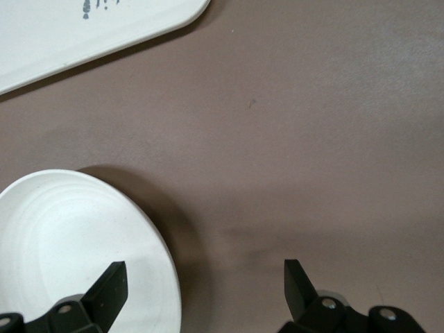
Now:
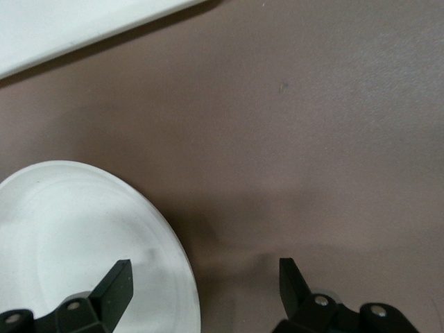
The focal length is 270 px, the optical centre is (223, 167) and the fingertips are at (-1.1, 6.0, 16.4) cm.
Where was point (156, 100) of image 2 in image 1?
[140, 115]
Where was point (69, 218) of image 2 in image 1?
[67, 219]
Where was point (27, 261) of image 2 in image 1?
[30, 257]
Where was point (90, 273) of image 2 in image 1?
[87, 267]
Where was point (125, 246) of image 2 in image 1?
[117, 243]
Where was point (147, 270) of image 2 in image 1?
[137, 263]
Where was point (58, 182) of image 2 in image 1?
[56, 187]
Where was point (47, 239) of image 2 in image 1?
[47, 238]
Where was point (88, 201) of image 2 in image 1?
[83, 204]
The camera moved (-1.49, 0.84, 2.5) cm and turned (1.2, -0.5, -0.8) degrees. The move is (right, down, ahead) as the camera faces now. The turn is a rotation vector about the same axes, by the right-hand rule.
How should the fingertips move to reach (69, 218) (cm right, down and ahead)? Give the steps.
Same point in image 1: (67, 219)
Lens distortion: small
Corrected for the turn = (67, 219) rotated by (-1.2, 0.5, 0.8) degrees = (69, 222)
Shift in y = 222 - 218 = 4 px, too small to triangulate
Estimated depth ≈ 20.2 cm
Right of the camera ≈ -11.7 cm
Down from the camera ≈ 3.9 cm
From the fingertips = (right, down, depth) - fingertips = (-11.7, 3.9, 20.2) - (-1.1, 6.0, 16.4) = (-10.6, -2.1, 3.8) cm
Between the fingers? no
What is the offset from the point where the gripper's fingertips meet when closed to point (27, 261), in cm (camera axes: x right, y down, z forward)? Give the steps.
Same point in image 1: (30, 257)
Lens distortion: small
Corrected for the turn = (30, 257) rotated by (-1.2, 0.5, 0.8) degrees = (31, 260)
Shift in x = 31 - 27 = 4 px, too small to triangulate
Estimated depth ≈ 21.6 cm
Right of the camera ≈ -16.0 cm
Down from the camera ≈ 7.6 cm
From the fingertips = (right, down, depth) - fingertips = (-16.0, 7.6, 21.6) - (-1.1, 6.0, 16.4) = (-14.9, 1.6, 5.2) cm
Between the fingers? no
